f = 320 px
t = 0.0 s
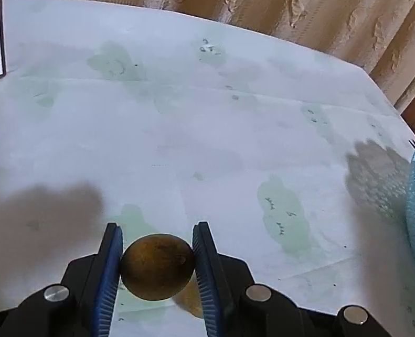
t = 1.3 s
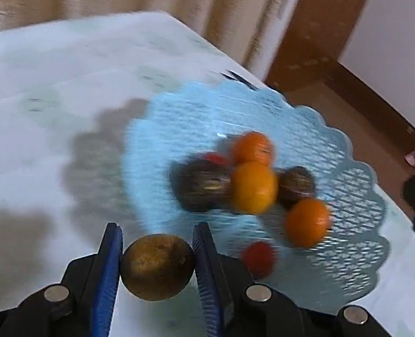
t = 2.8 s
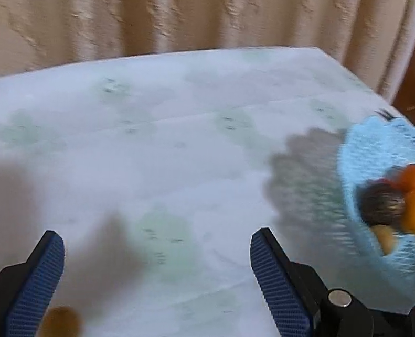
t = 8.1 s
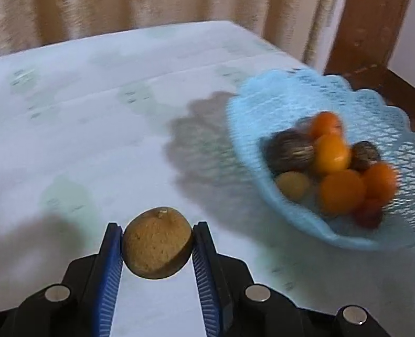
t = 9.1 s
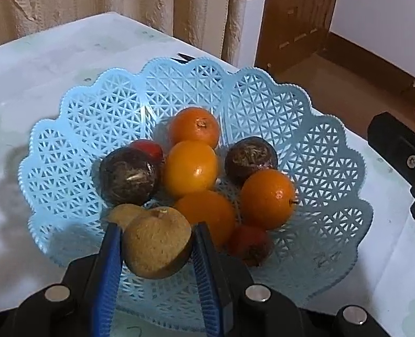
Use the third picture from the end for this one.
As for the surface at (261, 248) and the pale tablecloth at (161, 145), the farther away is the pale tablecloth at (161, 145).
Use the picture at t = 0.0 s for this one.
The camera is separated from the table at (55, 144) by 0.20 m.
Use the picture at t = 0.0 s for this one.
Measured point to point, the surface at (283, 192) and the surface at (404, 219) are 0.17 m apart.
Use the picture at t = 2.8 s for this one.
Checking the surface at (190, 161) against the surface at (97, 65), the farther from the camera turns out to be the surface at (97, 65).
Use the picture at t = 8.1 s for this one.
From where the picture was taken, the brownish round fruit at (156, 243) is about 0.11 m away.
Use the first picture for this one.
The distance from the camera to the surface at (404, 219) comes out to 0.31 m.
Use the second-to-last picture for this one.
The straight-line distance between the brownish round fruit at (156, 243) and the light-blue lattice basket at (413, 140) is 0.29 m.
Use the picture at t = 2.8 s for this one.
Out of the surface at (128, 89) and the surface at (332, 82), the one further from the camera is the surface at (332, 82).
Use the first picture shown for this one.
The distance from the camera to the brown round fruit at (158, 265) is 0.11 m.
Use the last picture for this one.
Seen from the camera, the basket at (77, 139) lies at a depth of 0.21 m.
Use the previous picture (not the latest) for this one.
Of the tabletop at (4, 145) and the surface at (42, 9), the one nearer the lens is the tabletop at (4, 145).
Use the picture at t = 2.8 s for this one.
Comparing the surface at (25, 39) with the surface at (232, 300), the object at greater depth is the surface at (25, 39).
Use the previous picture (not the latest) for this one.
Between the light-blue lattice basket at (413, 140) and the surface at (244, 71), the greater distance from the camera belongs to the surface at (244, 71).
